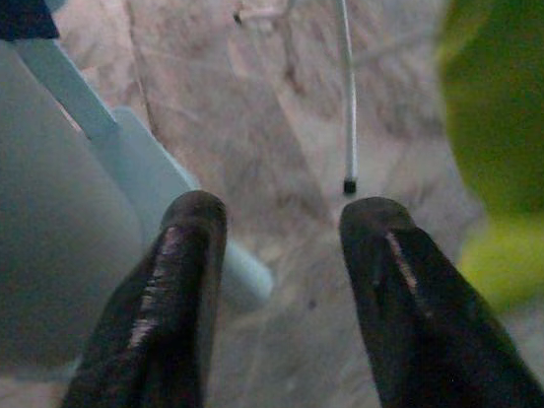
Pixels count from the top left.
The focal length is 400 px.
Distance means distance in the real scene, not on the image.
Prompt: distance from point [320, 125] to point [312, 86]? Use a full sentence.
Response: The segment joining point [320, 125] and point [312, 86] has a length of 11.5 cm.

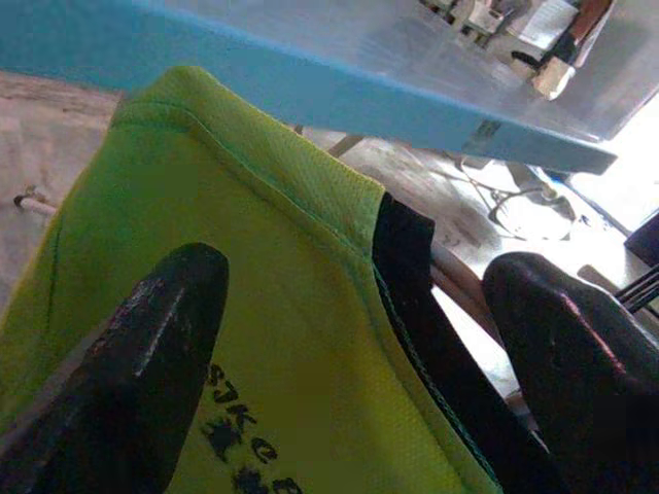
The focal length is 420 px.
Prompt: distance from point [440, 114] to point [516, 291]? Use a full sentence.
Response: The segment joining point [440, 114] and point [516, 291] has a length of 29.1 cm.

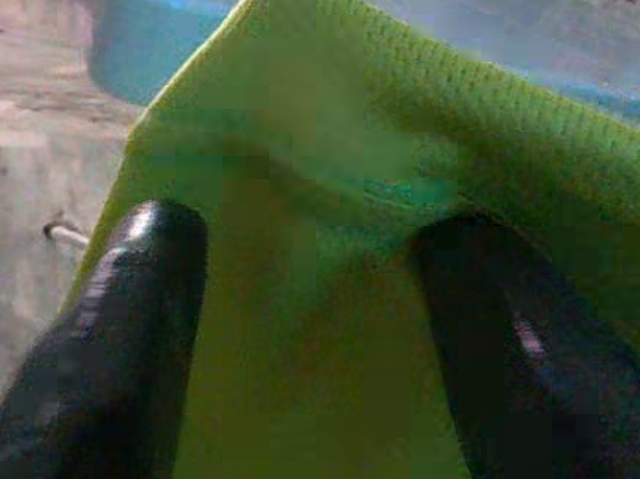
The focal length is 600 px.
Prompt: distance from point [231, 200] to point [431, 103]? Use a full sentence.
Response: The segment joining point [231, 200] and point [431, 103] has a length of 4.1 cm.

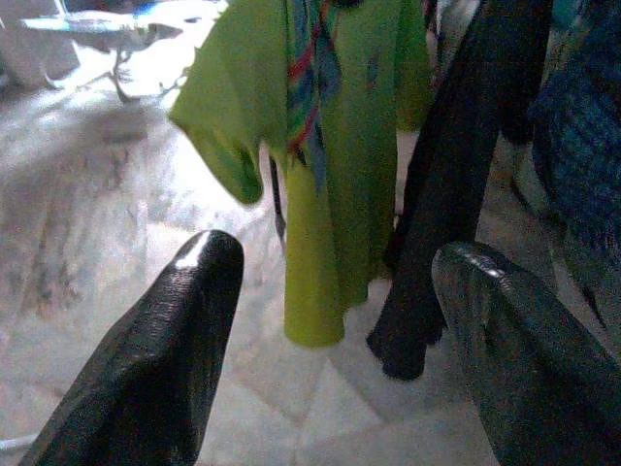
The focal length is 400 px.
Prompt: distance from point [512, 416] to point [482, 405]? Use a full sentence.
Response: The segment joining point [512, 416] and point [482, 405] has a length of 1.1 cm.

